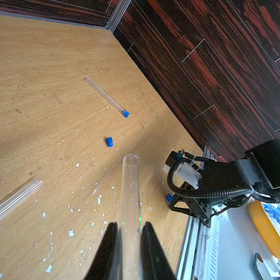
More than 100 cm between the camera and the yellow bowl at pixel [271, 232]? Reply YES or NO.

NO

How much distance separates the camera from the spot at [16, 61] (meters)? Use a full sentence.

The depth of the spot at [16, 61] is 0.329 m.

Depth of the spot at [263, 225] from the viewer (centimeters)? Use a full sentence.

The range from the camera to the spot at [263, 225] is 71.6 cm.

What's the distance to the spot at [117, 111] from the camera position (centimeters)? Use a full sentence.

The z-distance from the camera to the spot at [117, 111] is 48.7 cm.

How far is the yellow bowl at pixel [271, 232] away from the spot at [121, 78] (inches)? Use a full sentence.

Measured point to point, the yellow bowl at pixel [271, 232] and the spot at [121, 78] are 33.5 in apart.

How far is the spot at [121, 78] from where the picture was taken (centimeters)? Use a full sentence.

The distance between the lens and the spot at [121, 78] is 59.6 cm.

